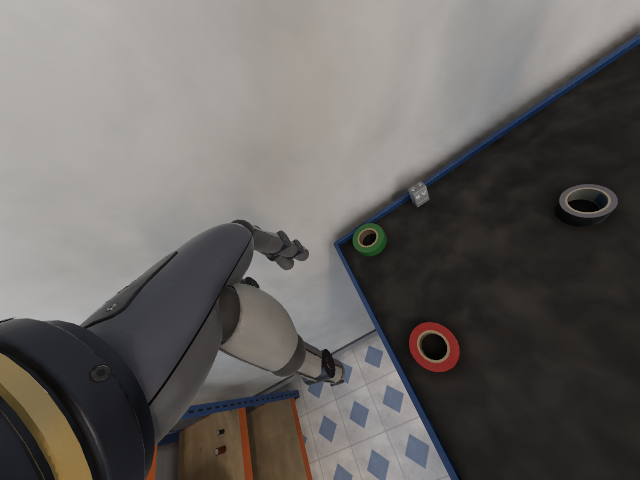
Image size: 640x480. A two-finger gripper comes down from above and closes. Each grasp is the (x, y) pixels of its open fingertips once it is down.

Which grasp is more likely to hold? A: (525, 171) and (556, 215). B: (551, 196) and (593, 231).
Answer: B

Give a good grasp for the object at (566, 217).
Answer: [[547, 199], [621, 218]]

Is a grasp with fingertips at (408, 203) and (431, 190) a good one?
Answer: Yes

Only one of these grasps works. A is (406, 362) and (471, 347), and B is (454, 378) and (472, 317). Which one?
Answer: A

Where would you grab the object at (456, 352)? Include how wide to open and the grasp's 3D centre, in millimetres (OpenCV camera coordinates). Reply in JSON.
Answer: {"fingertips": [[425, 376], [443, 318]], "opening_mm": 84, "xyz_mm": [163, 152, 323]}

